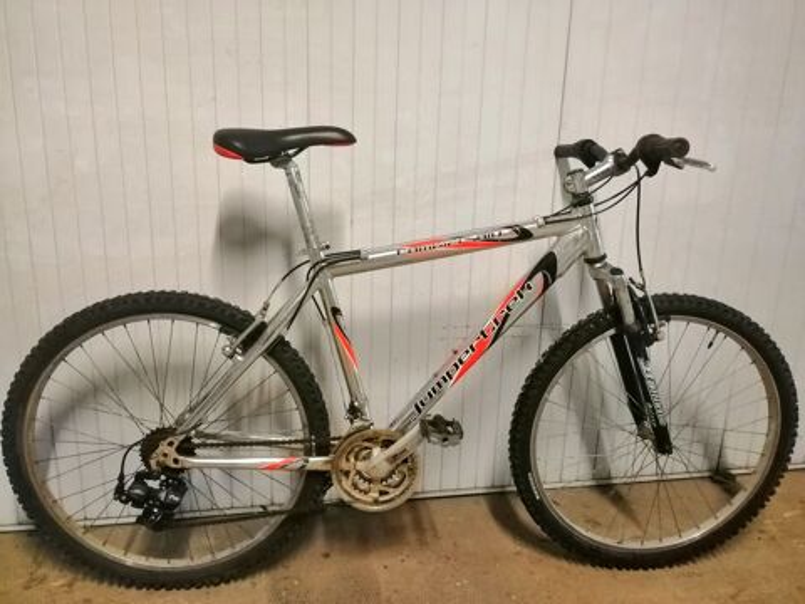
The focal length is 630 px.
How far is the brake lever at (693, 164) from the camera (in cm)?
107.6
